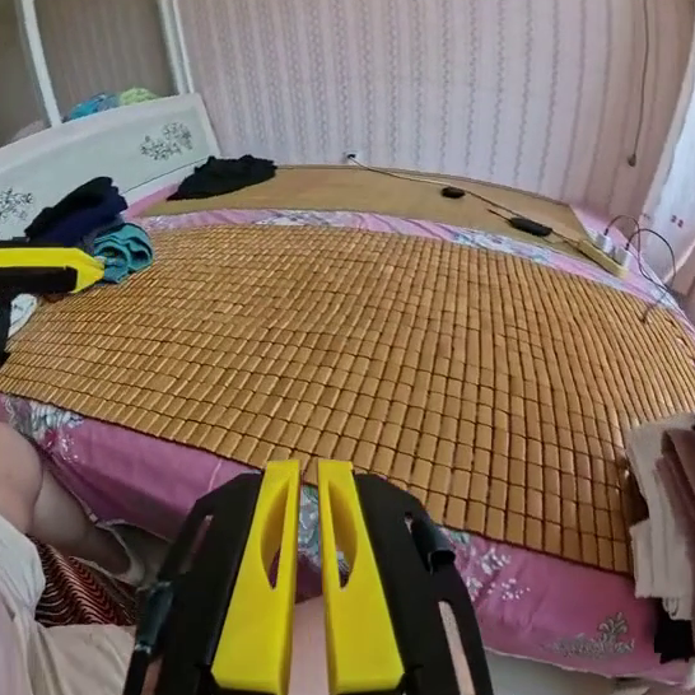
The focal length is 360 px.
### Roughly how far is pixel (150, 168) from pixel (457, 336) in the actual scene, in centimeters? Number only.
188.6

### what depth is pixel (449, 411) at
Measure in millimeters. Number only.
512

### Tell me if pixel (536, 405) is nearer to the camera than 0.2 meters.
no

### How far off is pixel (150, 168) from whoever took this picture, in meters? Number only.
1.706

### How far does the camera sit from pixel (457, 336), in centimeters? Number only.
67.2

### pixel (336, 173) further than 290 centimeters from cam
no

